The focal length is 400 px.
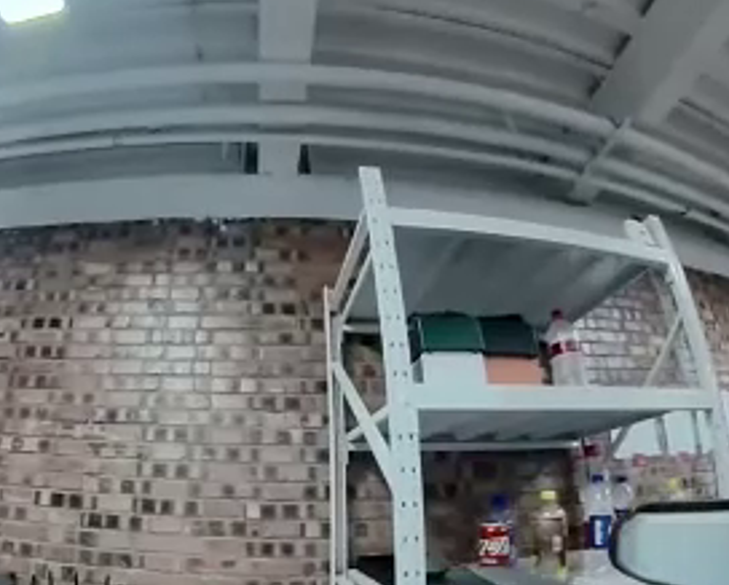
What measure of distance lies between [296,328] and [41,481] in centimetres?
103.9

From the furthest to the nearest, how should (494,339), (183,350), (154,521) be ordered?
(183,350) → (154,521) → (494,339)

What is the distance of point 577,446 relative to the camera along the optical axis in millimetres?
1494

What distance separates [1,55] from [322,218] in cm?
158.2

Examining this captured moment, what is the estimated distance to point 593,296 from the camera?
1385mm

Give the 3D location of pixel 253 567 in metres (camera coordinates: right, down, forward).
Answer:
(-0.293, 0.815, 0.993)

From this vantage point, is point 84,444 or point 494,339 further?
point 84,444

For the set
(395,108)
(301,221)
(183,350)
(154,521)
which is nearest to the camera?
(154,521)

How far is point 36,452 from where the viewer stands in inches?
37.88

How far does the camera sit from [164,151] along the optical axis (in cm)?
189.5

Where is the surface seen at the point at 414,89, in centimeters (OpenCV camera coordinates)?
(19.5, -71.2, 145.6)

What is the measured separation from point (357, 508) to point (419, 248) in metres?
0.80

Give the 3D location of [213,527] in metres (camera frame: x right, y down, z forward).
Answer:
(-0.430, 0.706, 1.021)

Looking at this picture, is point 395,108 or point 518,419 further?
point 395,108

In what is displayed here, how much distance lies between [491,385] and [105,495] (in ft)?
3.74

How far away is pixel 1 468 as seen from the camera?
0.90m

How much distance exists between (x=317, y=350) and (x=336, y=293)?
0.695ft

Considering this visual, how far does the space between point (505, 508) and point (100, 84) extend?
1.78 metres

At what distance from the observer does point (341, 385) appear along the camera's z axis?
118.1cm

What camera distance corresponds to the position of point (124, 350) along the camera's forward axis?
4.028 feet

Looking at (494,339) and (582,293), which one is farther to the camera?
(582,293)

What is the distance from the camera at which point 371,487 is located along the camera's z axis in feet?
3.99

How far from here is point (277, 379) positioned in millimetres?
1318
